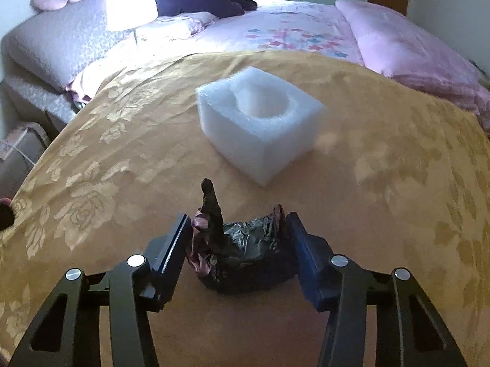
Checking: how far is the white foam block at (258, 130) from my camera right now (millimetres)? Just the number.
128
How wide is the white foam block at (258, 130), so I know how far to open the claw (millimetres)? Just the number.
87
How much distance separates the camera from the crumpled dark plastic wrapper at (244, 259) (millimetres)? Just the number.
98
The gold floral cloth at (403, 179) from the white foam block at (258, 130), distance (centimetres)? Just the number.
12.8
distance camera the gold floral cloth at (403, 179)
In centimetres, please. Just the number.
14.6
